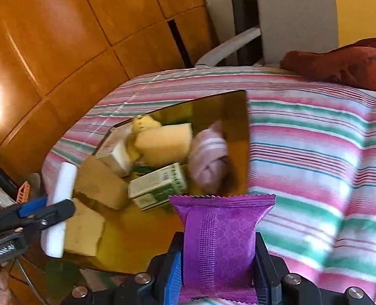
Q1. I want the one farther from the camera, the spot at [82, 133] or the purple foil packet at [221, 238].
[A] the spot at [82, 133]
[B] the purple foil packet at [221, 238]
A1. [A]

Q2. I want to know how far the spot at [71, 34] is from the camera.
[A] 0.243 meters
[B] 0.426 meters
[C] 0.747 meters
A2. [C]

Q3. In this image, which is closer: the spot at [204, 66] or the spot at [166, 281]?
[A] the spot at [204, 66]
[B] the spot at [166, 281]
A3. [B]

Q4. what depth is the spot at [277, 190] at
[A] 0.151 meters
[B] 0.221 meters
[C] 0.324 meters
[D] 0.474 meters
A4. [B]

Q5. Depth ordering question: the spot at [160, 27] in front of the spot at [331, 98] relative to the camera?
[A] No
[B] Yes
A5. [A]

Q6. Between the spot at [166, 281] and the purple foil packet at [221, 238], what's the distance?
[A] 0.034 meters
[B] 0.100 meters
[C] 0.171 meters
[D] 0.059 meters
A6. [A]

